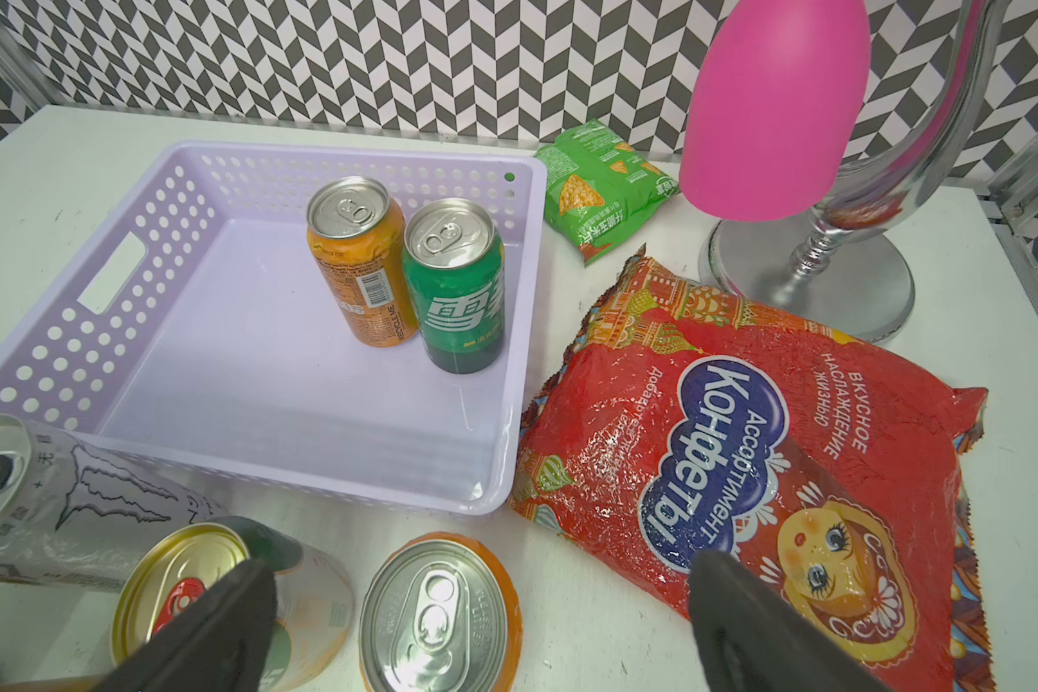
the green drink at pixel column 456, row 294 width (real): 6cm.
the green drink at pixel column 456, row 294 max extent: 12cm.
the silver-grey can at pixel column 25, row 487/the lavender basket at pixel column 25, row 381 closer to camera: The silver-grey can.
